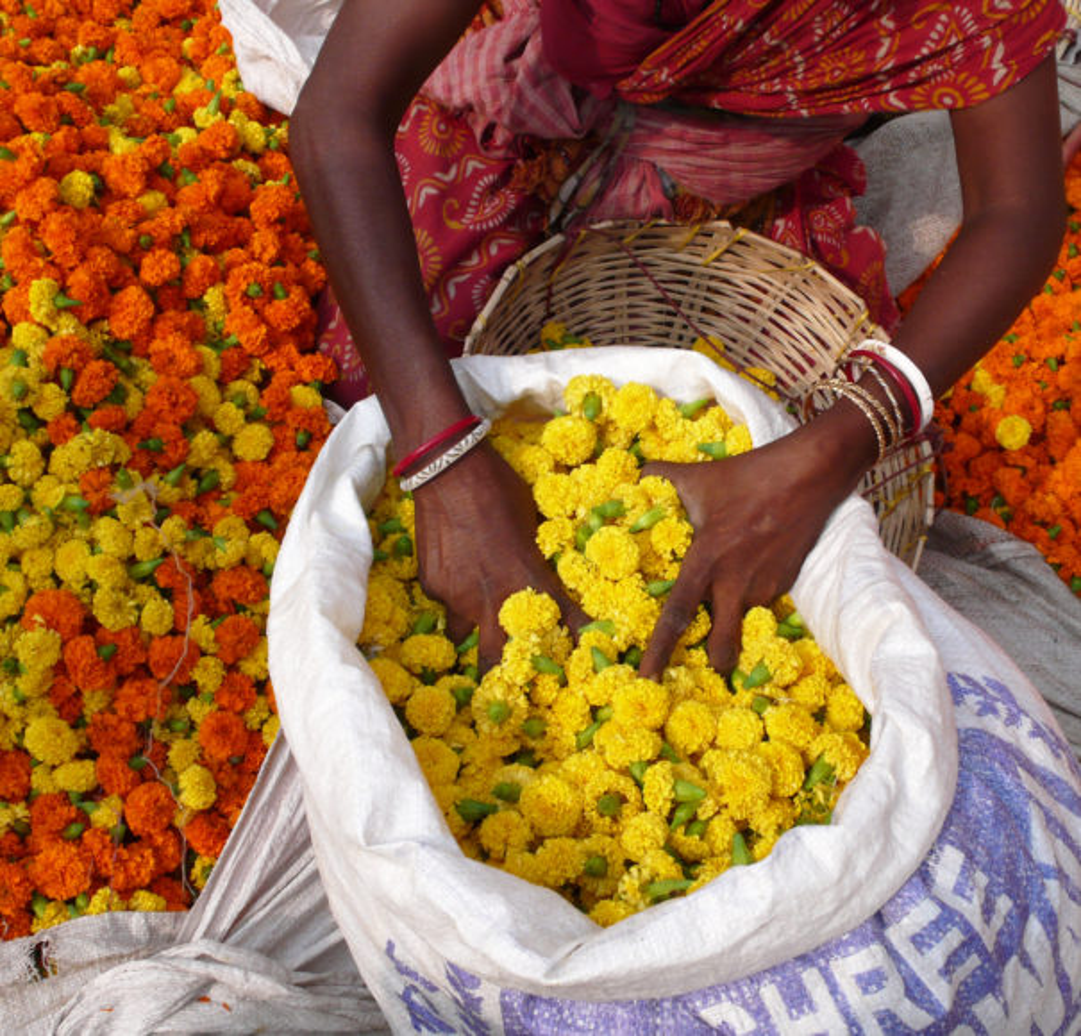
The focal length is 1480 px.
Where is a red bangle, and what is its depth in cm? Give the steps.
Location: (435, 443)
Opposite edges: (392, 472), (477, 417)
Span in the image = sqrt((477 - 392)^2 + (472 - 417)^2) = 101 px
Physical span ≈ 6.1 cm
Distance = focal length * physical span / span in the image = 1480 * 6.1 / 101 = 89.4 cm
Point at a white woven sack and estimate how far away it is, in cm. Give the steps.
Location: (526, 922)
Opposite edges: (284, 718), (949, 799)
Span in the image = sqrt((949 - 284)^2 + (799 - 718)^2) = 670 px
Physical span ≈ 34.7 cm
Distance = focal length * physical span / span in the image = 1480 * 34.7 / 670 = 76.7 cm
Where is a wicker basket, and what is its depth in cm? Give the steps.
Location: (708, 304)
Opposite edges: (540, 247), (933, 451)
Span in the image = sqrt((933 - 540)^2 + (451 - 247)^2) = 443 px
Physical span ≈ 34.1 cm
Distance = focal length * physical span / span in the image = 1480 * 34.1 / 443 = 113.9 cm
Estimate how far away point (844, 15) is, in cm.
97.1
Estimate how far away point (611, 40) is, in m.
0.98
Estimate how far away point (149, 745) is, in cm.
96.6
